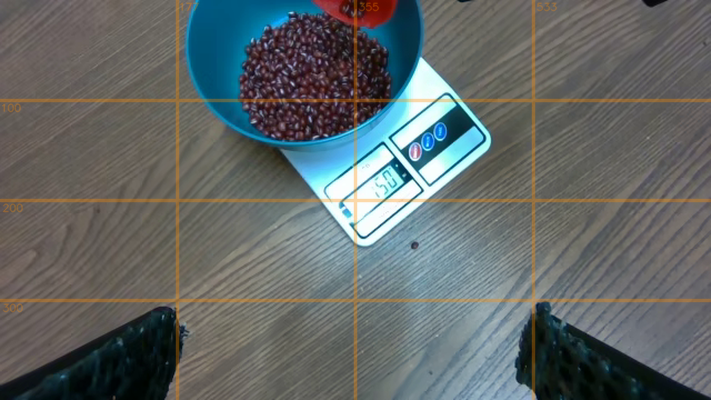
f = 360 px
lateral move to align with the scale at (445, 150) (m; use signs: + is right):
0.077
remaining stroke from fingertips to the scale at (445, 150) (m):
0.230
